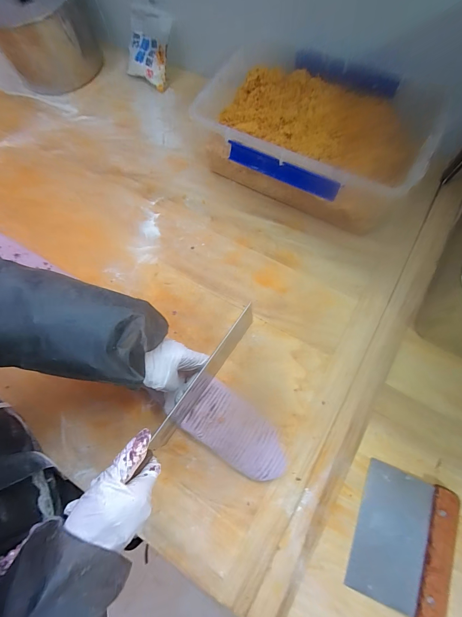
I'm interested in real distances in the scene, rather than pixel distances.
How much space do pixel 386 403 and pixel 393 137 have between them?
1.314 ft

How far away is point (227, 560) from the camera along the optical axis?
352mm

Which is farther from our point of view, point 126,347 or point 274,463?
point 274,463

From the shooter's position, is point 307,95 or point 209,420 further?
point 307,95

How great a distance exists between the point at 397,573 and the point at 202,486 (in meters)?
0.251

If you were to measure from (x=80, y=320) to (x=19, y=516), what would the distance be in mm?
239

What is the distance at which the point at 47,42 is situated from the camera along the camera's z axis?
57.9cm

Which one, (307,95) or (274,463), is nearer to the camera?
(274,463)

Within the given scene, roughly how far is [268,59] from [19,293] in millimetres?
608

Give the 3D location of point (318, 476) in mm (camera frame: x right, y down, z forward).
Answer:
(117, 224, 380)

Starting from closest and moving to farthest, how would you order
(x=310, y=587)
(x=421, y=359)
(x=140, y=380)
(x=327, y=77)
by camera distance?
(x=140, y=380), (x=310, y=587), (x=421, y=359), (x=327, y=77)

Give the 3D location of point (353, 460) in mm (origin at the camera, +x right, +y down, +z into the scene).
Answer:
(166, 206, 384)

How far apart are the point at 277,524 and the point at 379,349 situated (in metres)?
0.280

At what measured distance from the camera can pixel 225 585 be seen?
1.123 feet

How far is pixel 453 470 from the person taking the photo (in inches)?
14.95

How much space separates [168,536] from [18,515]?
0.572ft

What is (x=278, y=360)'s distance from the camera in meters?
0.431

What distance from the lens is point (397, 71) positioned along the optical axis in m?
0.436

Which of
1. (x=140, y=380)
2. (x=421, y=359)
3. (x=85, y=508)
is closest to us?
(x=85, y=508)

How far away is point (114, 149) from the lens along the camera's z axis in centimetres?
58.4

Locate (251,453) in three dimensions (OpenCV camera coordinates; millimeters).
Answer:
(27, 190, 373)

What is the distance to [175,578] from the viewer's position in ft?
3.225

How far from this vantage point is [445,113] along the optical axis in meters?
0.394
